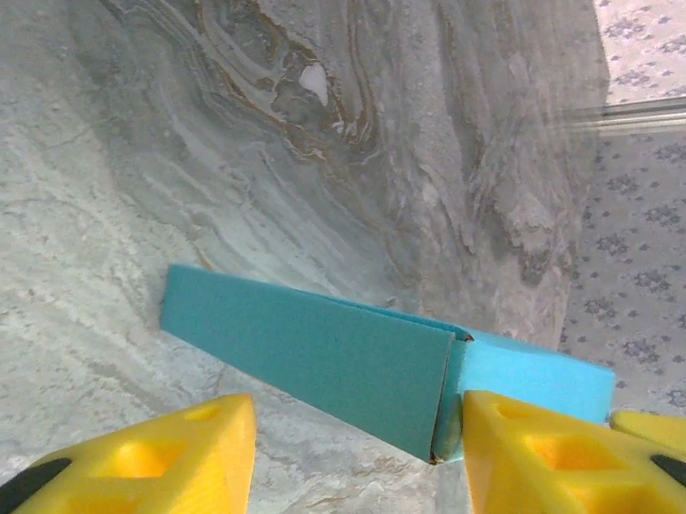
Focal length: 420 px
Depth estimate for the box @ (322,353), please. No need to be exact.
Approx. 4 inches
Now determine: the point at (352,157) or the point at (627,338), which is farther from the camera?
The point at (627,338)
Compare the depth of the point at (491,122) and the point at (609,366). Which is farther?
The point at (609,366)
